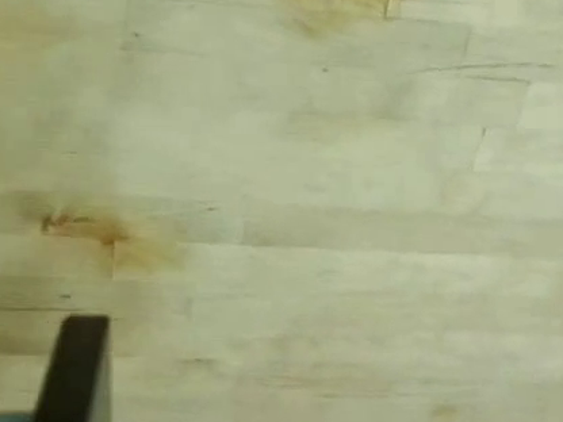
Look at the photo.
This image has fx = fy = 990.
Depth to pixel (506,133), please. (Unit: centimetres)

46.5

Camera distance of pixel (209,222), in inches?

18.2

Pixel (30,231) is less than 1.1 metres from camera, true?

yep

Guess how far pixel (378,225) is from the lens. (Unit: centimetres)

48.0

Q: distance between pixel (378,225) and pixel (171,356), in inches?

4.8

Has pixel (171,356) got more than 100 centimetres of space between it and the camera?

nope

